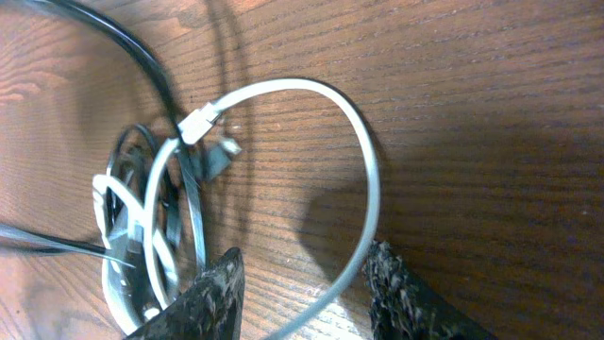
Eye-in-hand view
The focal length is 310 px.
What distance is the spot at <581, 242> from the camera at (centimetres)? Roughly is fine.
approx. 7 centimetres
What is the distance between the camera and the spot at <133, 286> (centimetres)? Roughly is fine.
approx. 15 centimetres
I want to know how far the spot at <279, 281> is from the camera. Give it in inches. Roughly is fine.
approx. 5 inches
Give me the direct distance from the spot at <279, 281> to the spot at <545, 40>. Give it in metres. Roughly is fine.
approx. 0.11 metres
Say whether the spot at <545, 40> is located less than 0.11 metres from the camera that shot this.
yes
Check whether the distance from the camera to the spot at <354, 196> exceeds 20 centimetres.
no
